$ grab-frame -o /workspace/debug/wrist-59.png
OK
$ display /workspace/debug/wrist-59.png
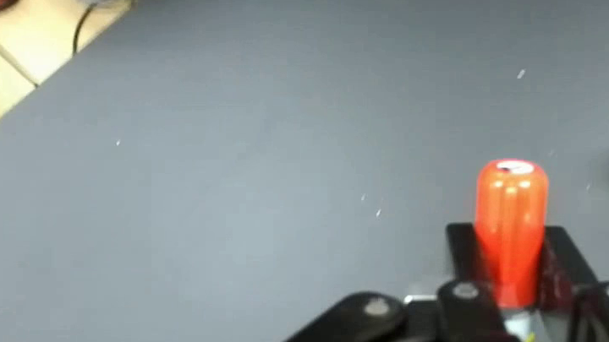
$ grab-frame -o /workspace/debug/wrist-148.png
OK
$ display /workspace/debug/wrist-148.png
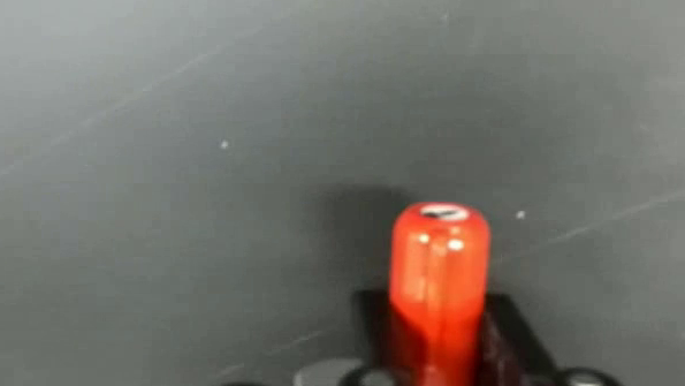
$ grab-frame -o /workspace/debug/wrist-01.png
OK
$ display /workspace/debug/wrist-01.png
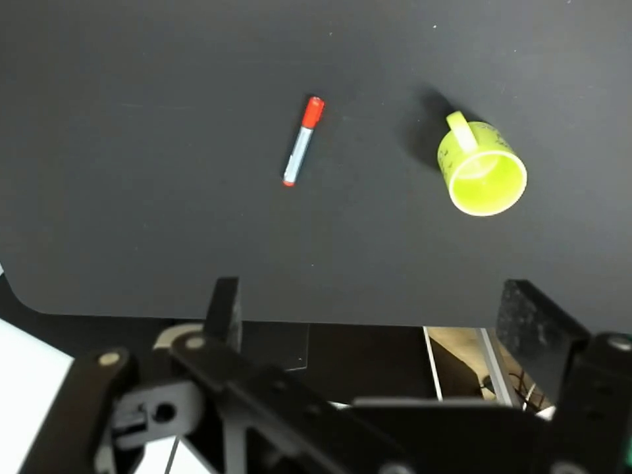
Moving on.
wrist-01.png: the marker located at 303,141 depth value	65.5 centimeters
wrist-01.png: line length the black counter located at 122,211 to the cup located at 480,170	53.1 centimeters
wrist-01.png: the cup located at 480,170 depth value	63.8 centimeters
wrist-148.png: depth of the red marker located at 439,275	15.4 centimeters
